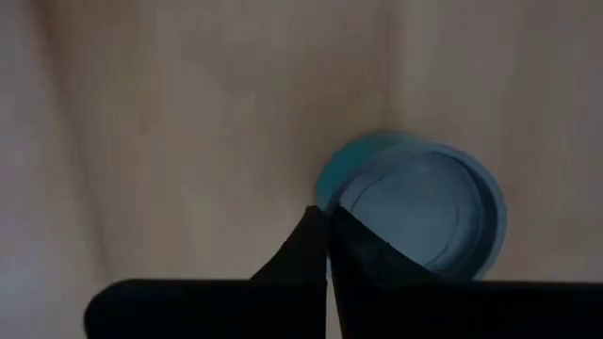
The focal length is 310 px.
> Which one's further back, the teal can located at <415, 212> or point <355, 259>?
the teal can located at <415, 212>
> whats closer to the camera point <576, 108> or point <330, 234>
point <330, 234>
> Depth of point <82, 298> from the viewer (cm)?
14.2 centimeters
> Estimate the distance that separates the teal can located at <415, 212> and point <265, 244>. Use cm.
6.7 centimeters
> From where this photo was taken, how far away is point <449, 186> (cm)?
12.7 centimeters
